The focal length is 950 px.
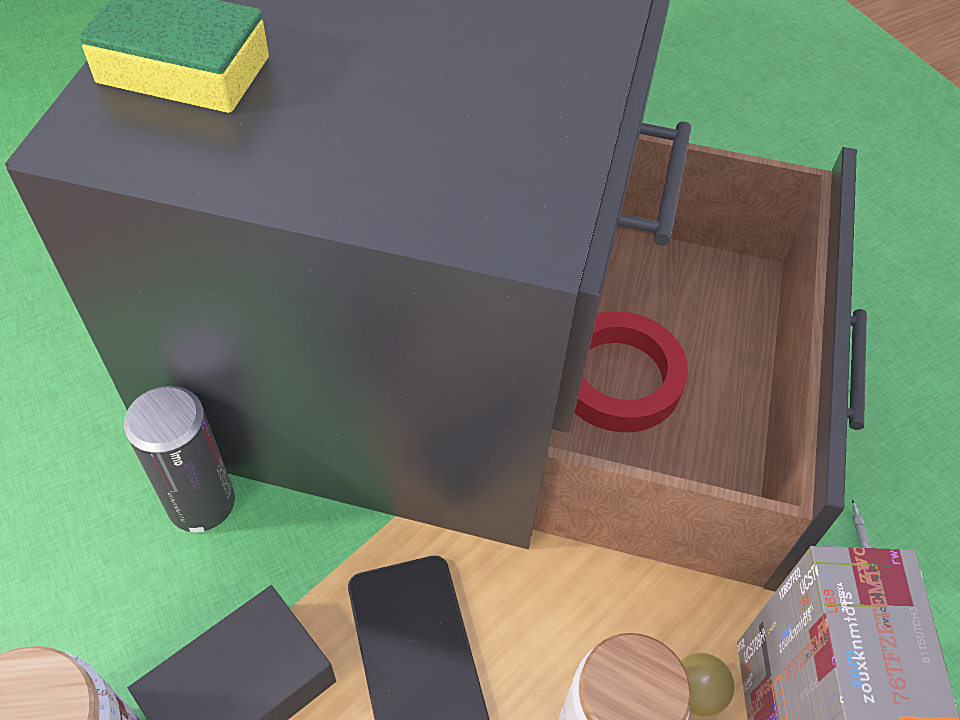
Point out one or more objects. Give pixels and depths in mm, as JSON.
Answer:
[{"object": "ball", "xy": [708, 684], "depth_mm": 646}]

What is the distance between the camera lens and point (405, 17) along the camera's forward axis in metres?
0.616

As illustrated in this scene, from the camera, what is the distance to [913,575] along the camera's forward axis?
1.827 ft

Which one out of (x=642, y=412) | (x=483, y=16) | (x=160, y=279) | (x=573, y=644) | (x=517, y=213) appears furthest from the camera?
(x=642, y=412)

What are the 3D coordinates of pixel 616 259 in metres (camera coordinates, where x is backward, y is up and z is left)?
(-0.908, 0.096, -0.130)

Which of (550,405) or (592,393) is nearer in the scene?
(550,405)

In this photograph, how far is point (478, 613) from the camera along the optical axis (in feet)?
2.338

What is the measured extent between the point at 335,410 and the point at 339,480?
4.08 inches

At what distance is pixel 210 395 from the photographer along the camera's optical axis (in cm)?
67.3

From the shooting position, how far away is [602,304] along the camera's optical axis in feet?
2.871

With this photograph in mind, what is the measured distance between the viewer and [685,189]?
34.30 inches

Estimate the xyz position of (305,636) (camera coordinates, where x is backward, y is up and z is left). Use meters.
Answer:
(-0.655, -0.191, 0.120)

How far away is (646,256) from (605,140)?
368 millimetres

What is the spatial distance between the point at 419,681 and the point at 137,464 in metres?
0.294

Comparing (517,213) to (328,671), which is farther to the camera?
(328,671)

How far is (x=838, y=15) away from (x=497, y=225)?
0.859 m

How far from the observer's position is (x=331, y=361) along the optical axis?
1.958 ft

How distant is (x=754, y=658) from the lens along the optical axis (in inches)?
26.13
